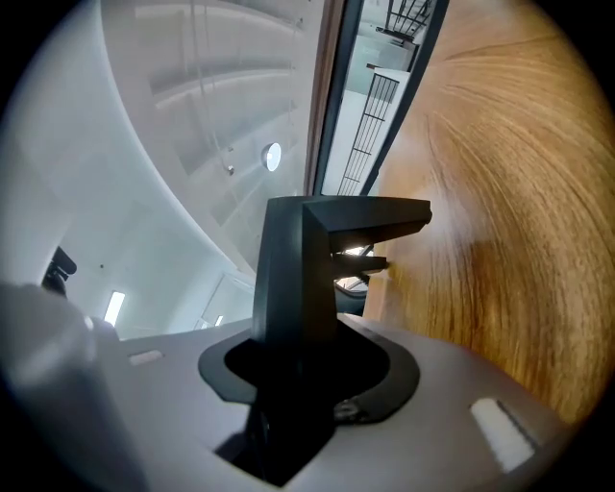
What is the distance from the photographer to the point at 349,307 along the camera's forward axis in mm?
740

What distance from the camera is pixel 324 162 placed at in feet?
1.487

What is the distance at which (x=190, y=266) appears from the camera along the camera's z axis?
2.332 metres

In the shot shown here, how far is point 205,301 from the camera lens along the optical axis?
226.1 cm

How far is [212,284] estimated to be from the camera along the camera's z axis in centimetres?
243.1

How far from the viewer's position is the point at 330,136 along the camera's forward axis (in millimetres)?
373

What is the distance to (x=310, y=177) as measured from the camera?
0.500m

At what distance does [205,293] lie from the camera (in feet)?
7.574
